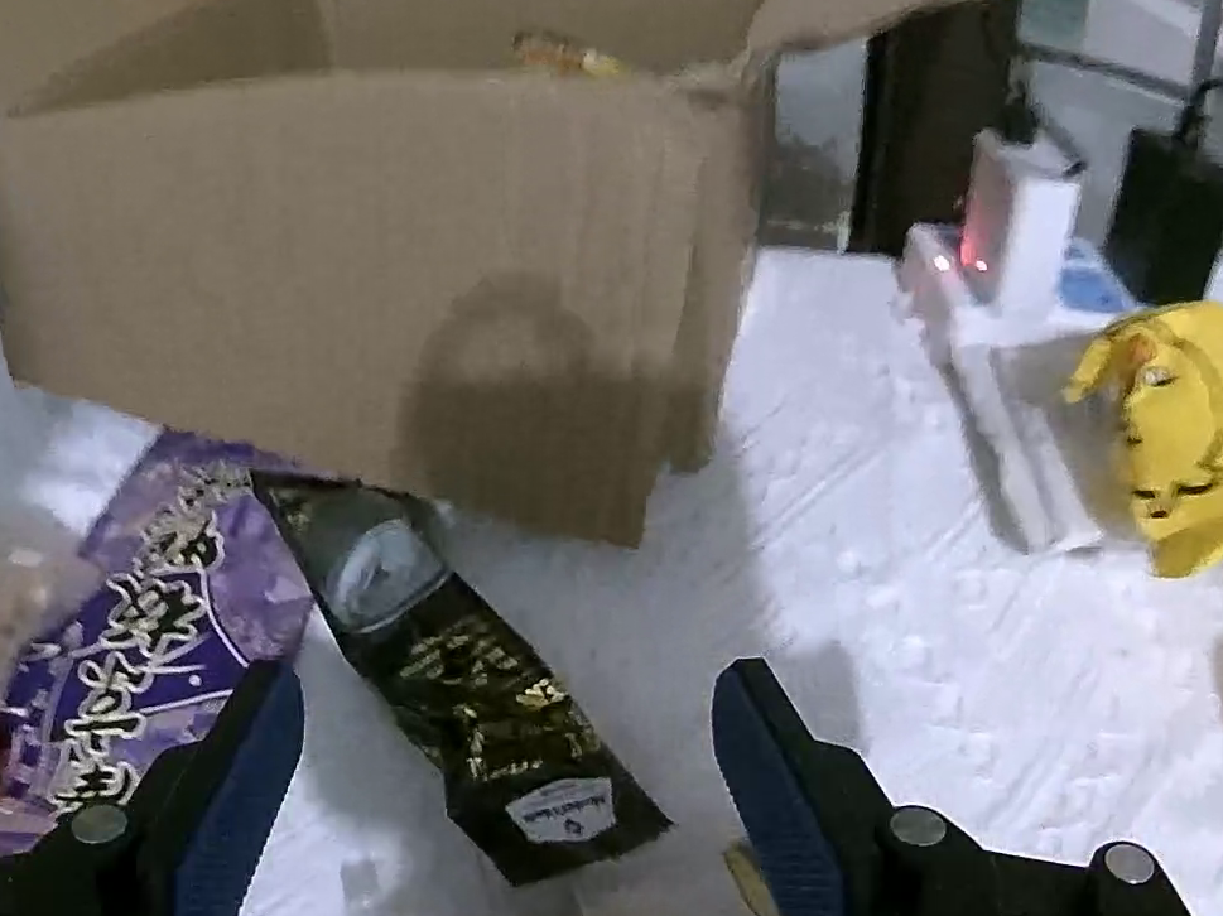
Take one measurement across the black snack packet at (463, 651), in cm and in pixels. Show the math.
Real size ≈ 3.3 cm
Endpoints: (390, 707), (504, 621)
Apparent size = √((504 - 390)² + (707 - 621)²) = 143 px
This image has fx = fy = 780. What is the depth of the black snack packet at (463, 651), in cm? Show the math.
Distance from the camera = focal length · real size / apparent size = 780 · 3.3 / 143 = 18.0 cm
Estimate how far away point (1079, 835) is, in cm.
13.6
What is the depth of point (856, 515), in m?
0.218
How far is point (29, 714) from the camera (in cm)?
19.3
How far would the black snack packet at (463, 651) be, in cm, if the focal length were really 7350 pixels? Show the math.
Distance from the camera = focal length · real size / apparent size = 7350 · 3.3 / 143 = 169.6 cm
